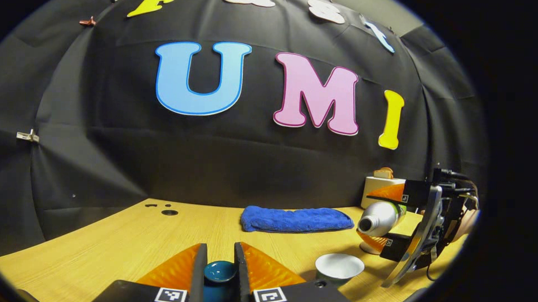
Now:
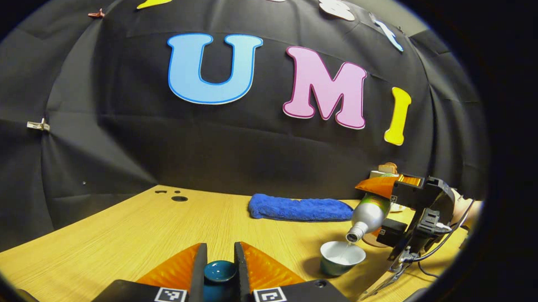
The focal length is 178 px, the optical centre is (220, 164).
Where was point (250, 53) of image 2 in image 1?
[238, 61]
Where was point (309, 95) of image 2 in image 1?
[300, 103]
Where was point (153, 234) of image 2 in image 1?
[141, 250]
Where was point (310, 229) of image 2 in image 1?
[305, 240]
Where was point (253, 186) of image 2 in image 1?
[245, 198]
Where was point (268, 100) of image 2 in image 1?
[258, 109]
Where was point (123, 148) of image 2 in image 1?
[112, 160]
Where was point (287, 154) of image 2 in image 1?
[279, 164]
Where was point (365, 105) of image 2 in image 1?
[357, 110]
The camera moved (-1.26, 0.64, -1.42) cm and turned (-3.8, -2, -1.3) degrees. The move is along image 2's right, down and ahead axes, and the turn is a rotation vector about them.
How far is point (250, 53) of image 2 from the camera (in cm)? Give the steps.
Same point in image 1: (238, 61)
Lens distortion: too large to triangulate
Estimated depth ≈ 49.7 cm
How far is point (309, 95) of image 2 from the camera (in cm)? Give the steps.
Same point in image 1: (300, 103)
Lens distortion: too large to triangulate
Estimated depth ≈ 52.5 cm
